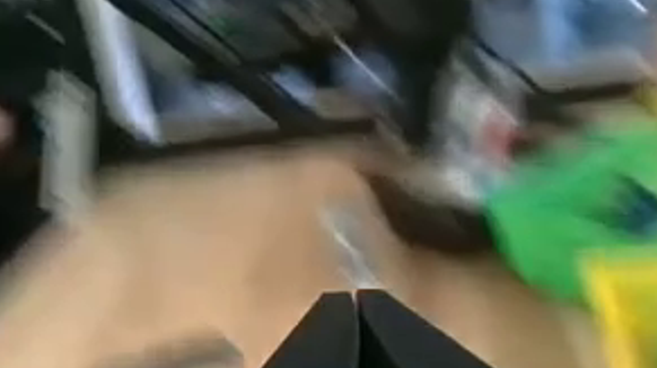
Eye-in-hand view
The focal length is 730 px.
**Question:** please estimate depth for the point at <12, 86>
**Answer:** 91.8 cm

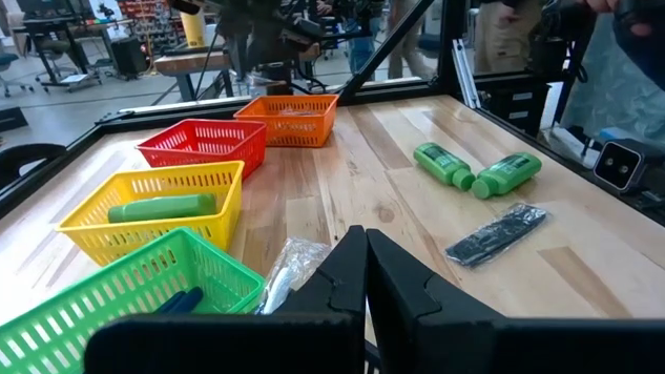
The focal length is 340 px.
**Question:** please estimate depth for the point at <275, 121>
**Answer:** 63.2 cm

